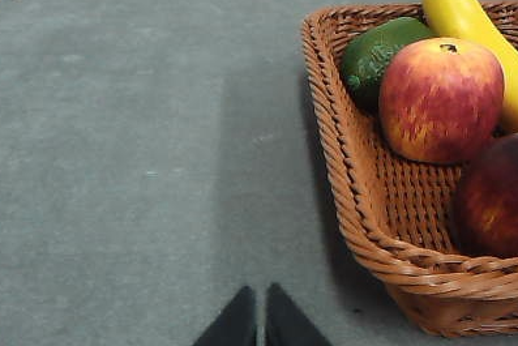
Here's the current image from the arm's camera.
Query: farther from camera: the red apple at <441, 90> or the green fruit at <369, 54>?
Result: the green fruit
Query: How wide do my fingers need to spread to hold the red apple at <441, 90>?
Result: 6.6 centimetres
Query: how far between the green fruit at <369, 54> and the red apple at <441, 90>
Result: 7.9 centimetres
